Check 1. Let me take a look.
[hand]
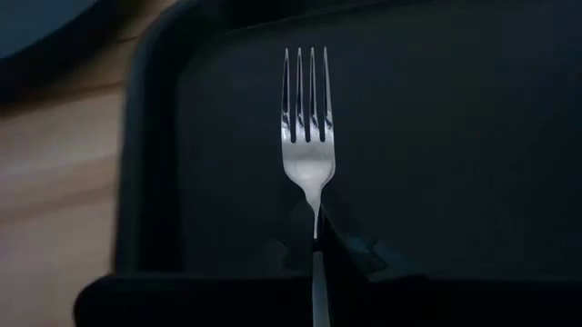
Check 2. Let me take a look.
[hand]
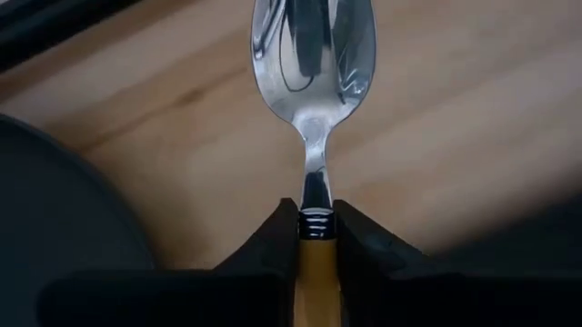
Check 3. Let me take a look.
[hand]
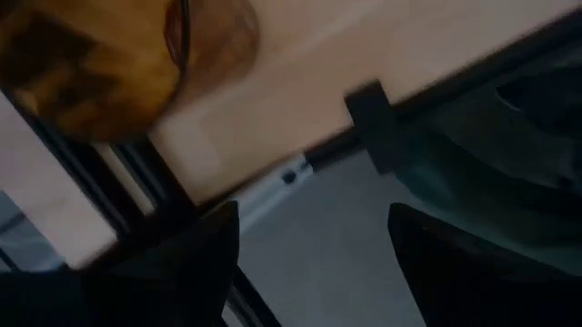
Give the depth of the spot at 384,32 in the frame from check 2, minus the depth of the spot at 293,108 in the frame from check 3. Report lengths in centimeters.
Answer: -4.6
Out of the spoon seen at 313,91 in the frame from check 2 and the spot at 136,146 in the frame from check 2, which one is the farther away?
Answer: spot at 136,146 in the frame from check 2
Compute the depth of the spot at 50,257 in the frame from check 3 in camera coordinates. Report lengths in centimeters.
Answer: 28.7
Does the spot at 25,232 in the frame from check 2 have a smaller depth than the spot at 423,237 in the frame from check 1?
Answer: no
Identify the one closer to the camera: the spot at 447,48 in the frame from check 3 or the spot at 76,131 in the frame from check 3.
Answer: spot at 76,131 in the frame from check 3
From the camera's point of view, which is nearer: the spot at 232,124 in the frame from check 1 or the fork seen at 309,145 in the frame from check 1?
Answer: fork seen at 309,145 in the frame from check 1
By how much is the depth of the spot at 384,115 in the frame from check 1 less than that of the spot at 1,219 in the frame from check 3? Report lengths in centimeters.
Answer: 12.8
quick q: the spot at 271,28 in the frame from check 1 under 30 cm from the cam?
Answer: yes
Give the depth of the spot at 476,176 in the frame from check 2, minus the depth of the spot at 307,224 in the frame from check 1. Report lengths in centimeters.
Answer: 7.2
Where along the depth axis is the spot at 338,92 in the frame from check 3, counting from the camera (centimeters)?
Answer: 19.0
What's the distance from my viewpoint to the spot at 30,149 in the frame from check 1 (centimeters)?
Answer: 15.5
